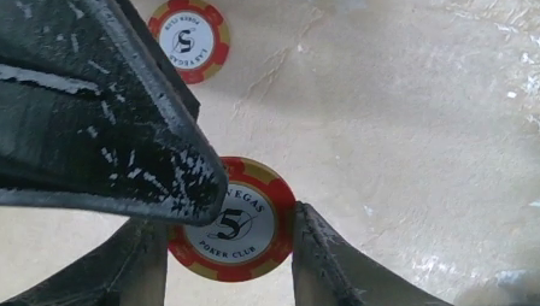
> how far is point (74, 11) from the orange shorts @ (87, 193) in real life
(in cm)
no orange shorts visible
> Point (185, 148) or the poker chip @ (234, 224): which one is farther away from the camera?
the poker chip @ (234, 224)
